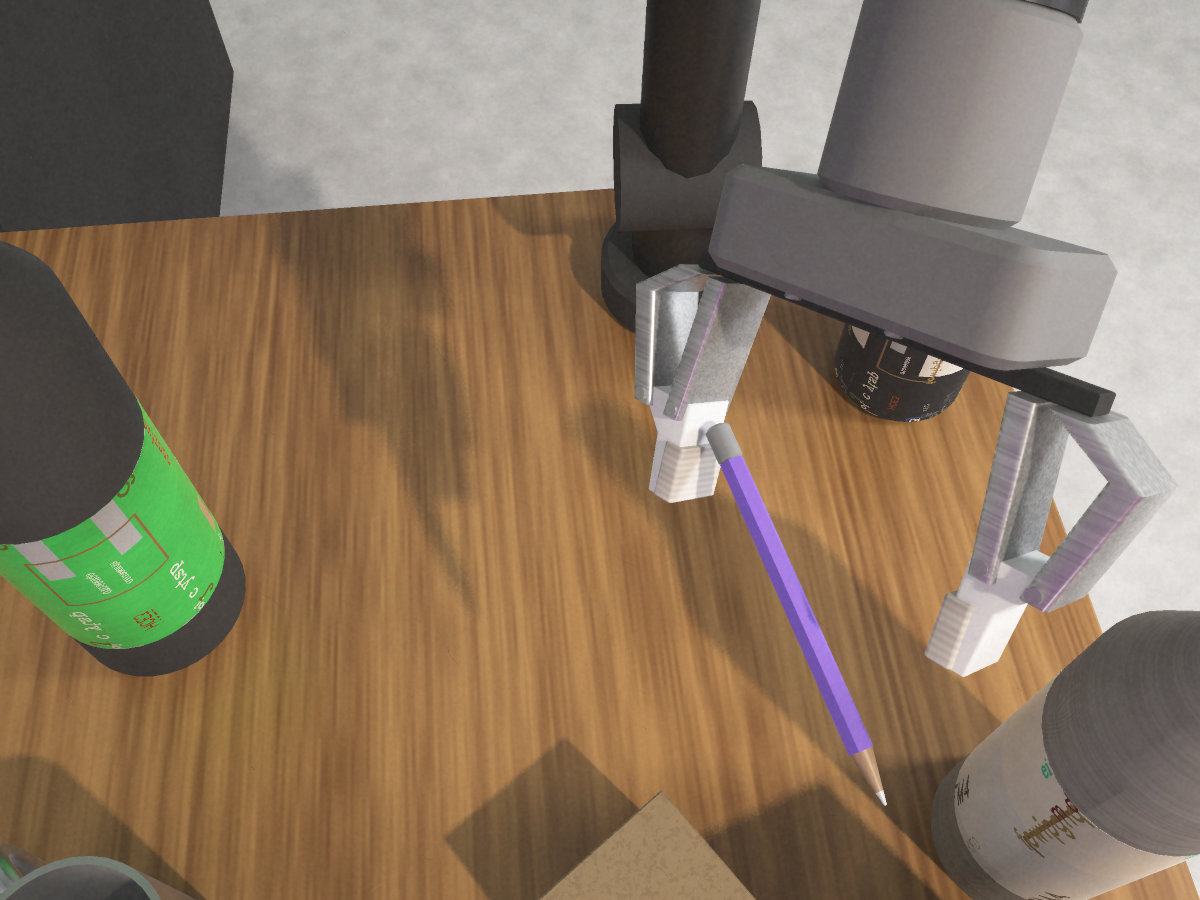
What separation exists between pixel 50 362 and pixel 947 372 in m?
0.439

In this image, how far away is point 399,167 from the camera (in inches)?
68.55

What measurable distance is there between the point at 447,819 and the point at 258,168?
57.09 inches

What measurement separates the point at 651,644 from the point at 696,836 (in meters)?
0.129

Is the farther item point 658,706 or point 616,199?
point 616,199

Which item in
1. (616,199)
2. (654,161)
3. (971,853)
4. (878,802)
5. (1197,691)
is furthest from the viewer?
(616,199)

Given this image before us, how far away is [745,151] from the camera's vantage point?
1.863ft

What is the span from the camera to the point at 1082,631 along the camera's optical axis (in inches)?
22.57

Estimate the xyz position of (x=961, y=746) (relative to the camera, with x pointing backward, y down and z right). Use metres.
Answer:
(-0.541, 0.149, 0.181)

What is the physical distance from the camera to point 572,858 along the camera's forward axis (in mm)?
512

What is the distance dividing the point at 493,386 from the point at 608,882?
30.6 cm

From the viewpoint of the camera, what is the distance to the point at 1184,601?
1.365 meters

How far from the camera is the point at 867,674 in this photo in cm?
56.0

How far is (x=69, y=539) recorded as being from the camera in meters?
0.431

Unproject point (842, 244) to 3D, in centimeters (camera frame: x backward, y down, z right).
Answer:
(-28.2, -5.4, 6.3)

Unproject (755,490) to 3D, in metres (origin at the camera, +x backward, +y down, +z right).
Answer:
(-0.344, 0.013, 0.050)

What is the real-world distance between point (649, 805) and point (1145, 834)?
0.191 m

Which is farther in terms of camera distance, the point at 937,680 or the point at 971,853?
the point at 937,680

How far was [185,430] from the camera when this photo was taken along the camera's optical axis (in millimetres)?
633

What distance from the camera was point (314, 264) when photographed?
69.8 centimetres

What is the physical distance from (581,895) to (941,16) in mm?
352

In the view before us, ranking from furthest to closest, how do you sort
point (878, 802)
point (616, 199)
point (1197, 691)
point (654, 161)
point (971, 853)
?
point (616, 199)
point (654, 161)
point (878, 802)
point (971, 853)
point (1197, 691)

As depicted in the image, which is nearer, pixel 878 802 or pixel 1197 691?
pixel 1197 691
